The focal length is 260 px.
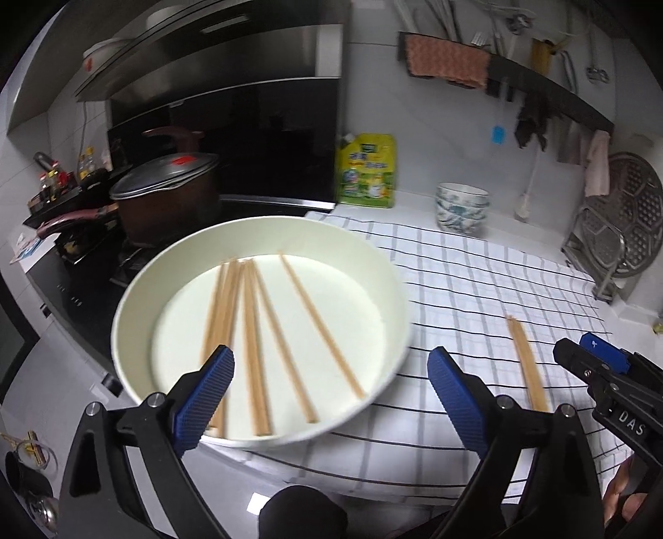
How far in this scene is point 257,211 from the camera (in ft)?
1.79

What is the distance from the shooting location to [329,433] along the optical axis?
188 mm

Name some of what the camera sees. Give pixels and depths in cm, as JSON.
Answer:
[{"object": "cloth", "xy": [481, 368], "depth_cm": 24.3}]

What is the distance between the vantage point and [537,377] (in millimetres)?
221

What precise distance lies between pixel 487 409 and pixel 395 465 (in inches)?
5.99

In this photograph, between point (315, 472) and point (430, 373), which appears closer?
point (430, 373)

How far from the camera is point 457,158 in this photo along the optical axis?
0.49 meters

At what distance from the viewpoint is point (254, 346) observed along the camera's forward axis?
9.04 inches

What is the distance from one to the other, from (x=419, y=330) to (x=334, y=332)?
0.11 meters

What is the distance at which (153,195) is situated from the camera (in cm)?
26.2

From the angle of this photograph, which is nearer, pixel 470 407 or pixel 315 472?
pixel 470 407

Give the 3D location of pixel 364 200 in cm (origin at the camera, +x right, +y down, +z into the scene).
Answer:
(7.6, -18.0, 56.8)

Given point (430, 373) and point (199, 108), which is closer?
point (430, 373)

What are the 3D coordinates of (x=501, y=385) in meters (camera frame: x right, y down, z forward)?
(0.193, 0.122, 0.223)

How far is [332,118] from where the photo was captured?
0.44m

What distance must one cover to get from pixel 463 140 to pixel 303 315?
518mm

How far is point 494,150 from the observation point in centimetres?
44.5

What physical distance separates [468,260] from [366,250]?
0.24m
